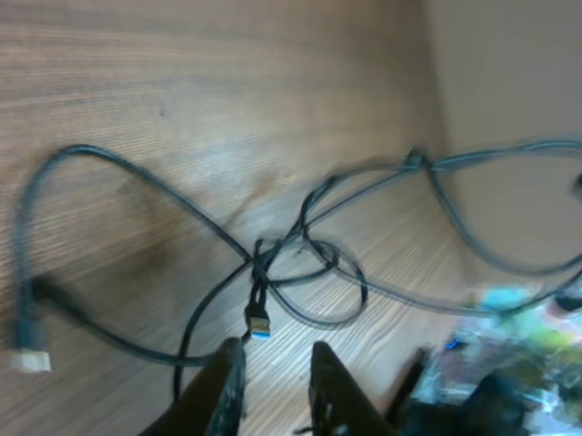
In this image, the depth of the point at (98, 417) is roughly twenty-four centimetres.
The distance between the lens and the point at (437, 205) is eighty-two centimetres.
The distance from the camera to the point at (220, 254) is thirty-four centimetres.
Of the point at (64, 118) and the point at (285, 120), the camera is closer to the point at (64, 118).
From the camera's viewpoint, the farther of the point at (207, 230) and the point at (414, 288) is the point at (414, 288).
A string stretched from the point at (98, 417) to the point at (437, 205) would measure seventy-three centimetres.
